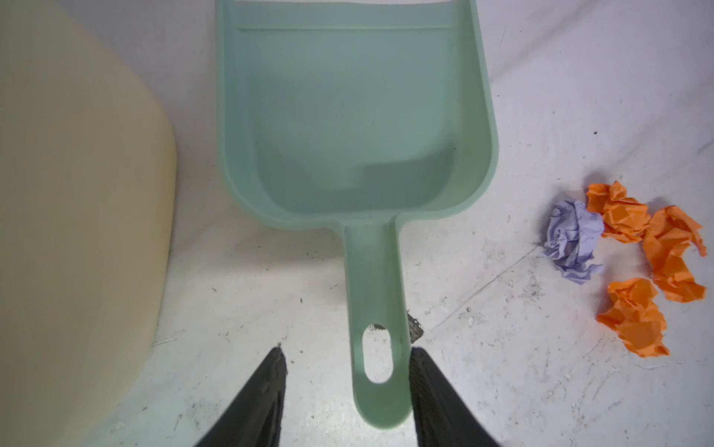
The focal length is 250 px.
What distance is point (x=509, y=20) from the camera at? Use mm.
Close to 158 mm.
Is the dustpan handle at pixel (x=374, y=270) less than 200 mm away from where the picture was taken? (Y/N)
Y
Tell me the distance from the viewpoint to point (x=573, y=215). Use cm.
Approximately 14.6 cm.
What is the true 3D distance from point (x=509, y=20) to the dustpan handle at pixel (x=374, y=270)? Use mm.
Roughly 171 mm.
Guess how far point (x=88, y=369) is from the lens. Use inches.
Maybe 3.8 in.
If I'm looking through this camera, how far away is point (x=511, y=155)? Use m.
The camera is 0.157 m from point (x=511, y=155).
